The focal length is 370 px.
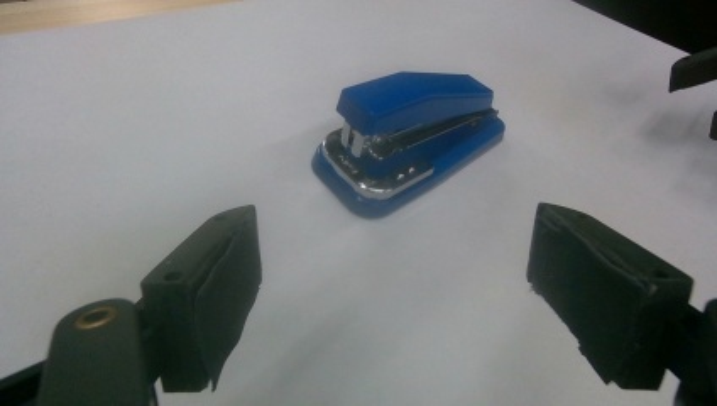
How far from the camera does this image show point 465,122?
23.0 cm

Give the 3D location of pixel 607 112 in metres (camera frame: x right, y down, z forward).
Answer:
(0.211, -0.077, 0.308)

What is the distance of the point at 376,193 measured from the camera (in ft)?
0.624

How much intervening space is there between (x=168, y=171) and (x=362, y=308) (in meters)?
0.127

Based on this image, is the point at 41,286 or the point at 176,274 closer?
the point at 176,274

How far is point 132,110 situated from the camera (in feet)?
0.732

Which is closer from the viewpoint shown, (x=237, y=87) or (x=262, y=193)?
(x=262, y=193)

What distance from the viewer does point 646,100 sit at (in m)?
0.332

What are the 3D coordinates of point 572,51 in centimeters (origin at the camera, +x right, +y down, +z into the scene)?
(22.1, -15.7, 37.6)

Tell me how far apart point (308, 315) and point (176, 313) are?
99mm

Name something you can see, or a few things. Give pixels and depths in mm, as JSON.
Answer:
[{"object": "stapler", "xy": [410, 134], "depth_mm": 202}]

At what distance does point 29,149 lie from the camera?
0.634 feet

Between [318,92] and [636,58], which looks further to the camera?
[636,58]

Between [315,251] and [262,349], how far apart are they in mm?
51

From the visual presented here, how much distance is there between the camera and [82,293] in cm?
15.0

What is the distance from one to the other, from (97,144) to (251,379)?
158mm

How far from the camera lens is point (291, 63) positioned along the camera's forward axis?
283mm

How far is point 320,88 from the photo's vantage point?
0.267 metres
